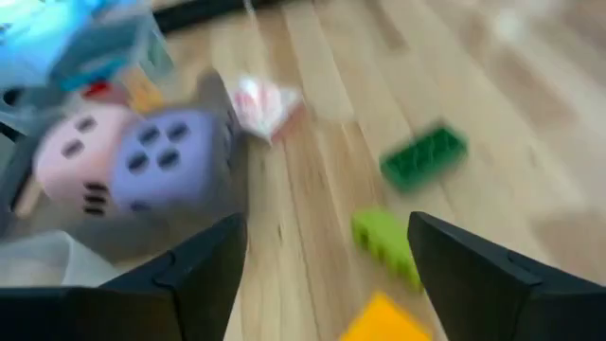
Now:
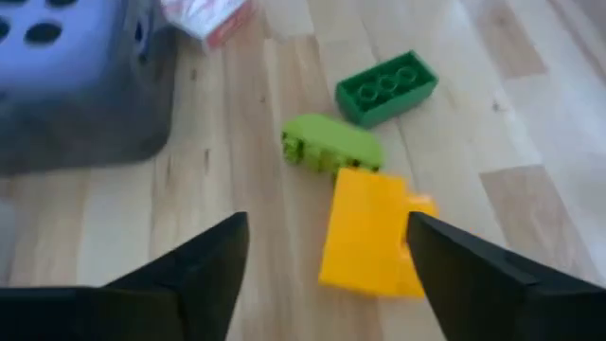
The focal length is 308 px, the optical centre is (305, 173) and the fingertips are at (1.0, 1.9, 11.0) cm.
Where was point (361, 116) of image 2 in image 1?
[405, 185]
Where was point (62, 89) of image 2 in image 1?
[181, 198]
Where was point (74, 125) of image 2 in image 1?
[185, 221]
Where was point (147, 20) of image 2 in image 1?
[229, 133]
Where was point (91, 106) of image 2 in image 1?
[198, 207]
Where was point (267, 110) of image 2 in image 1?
[325, 190]
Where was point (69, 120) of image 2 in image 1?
[182, 218]
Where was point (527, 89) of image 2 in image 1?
[560, 136]
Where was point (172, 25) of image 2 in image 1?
[244, 129]
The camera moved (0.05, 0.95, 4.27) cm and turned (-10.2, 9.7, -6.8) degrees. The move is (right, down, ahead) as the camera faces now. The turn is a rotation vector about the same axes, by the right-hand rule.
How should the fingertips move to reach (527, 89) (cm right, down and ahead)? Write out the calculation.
In image 1: (560, 136)
Lens distortion: small
Corrected for the turn = (560, 136) rotated by (10.2, -9.7, 6.8) degrees = (493, 112)
Disparity in x = 493 - 527 = -34 px
Pixels from centre = 493 - 305 = 188 px
Depth = (focal length · move right - pixels from centre · move ahead) / disparity = (308 · 0.05 - 188 · 4.27) / (-34) = (15.4 - 802.76) / (-34) = -787.36 / (-34) = 23.2 cm
Right of the camera ≈ 17.0 cm
Down from the camera ≈ -6.4 cm
From the fingertips = (right, down, depth) - fingertips = (17.0, -6.4, 23.2) - (1.0, 1.9, 11.0) = (16.0, -8.3, 12.2) cm
Would closing now pinch that exact spot? no
